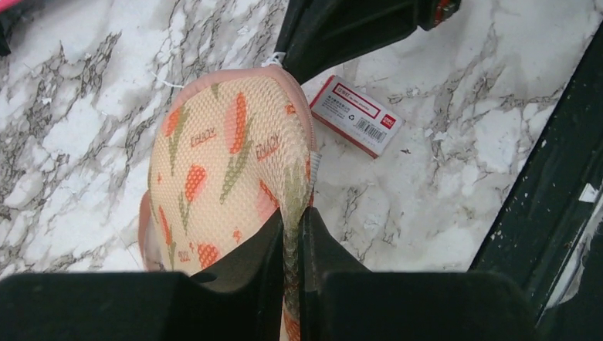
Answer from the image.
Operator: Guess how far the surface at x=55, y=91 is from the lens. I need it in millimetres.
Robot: Approx. 312 millimetres.
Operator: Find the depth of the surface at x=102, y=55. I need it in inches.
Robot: Approx. 12.4 inches.
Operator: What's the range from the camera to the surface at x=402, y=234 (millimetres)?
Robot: Approx. 277 millimetres.
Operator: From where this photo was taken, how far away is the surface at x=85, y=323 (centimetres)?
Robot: Approx. 3.1 centimetres.
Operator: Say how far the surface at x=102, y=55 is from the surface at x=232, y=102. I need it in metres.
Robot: Approx. 0.219 metres.
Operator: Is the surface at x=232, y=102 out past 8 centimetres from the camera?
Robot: Yes.
